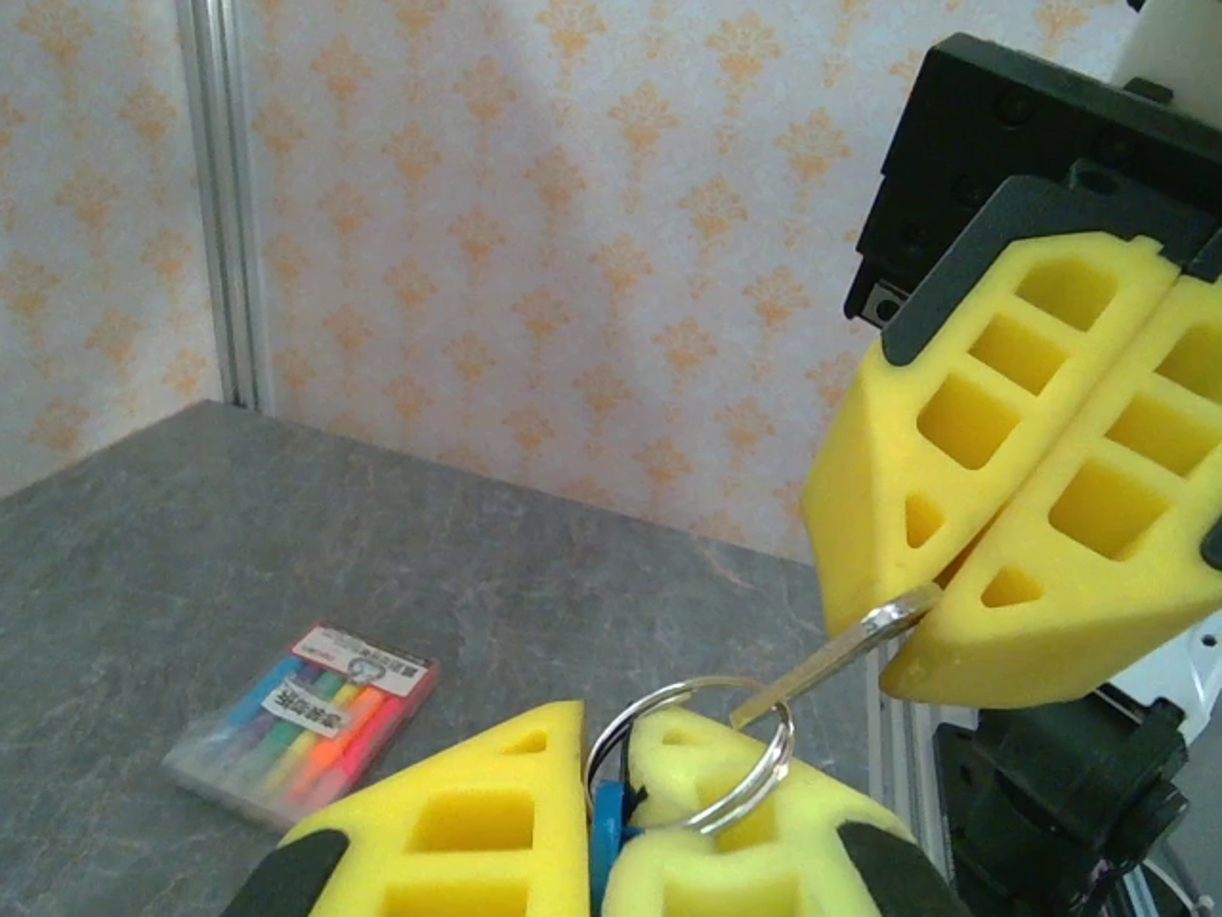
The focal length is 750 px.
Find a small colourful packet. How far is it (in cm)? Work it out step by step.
Pixel: (277, 755)
Opposite edges: (217, 800), (401, 651)
Size in pixels = √((401 − 217)² + (800 − 651)²) = 237 px
Actual size ≈ 13.5 cm
Depth = focal length × actual size ÷ size in pixels = 750 × 13.5 ÷ 237 = 42.7 cm
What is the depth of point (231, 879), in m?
0.373
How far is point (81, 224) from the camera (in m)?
0.631
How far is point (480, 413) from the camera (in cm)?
79.1
